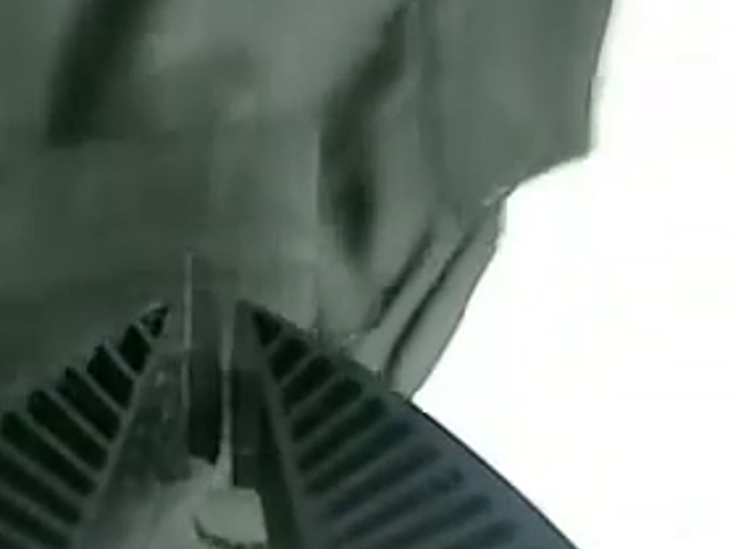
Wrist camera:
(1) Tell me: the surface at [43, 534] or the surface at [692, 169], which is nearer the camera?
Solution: The nearer one is the surface at [43, 534].
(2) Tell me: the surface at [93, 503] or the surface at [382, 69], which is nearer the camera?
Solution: The nearer one is the surface at [93, 503].
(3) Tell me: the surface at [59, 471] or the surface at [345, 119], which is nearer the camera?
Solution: The nearer one is the surface at [59, 471].
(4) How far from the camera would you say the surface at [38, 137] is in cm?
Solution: Around 15.1 cm.
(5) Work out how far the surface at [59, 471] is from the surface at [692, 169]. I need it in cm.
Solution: They're about 11.8 cm apart.
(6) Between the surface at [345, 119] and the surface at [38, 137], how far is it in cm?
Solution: Roughly 4.0 cm.
